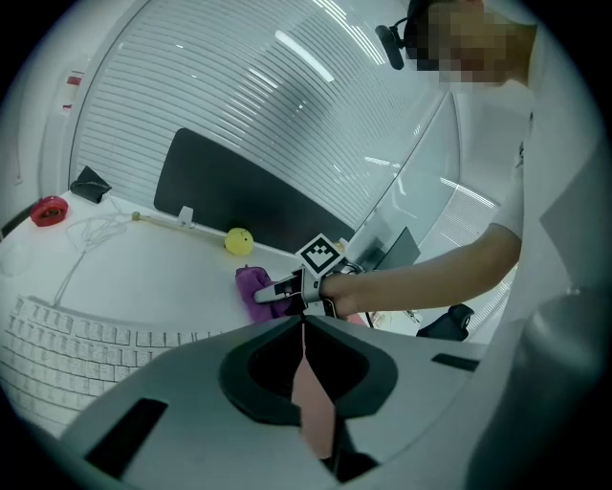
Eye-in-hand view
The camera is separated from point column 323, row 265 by 23 cm.
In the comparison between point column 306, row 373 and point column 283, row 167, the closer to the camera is point column 306, row 373.
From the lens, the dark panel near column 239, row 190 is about 39 cm away.
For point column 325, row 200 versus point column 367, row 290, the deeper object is point column 325, row 200.
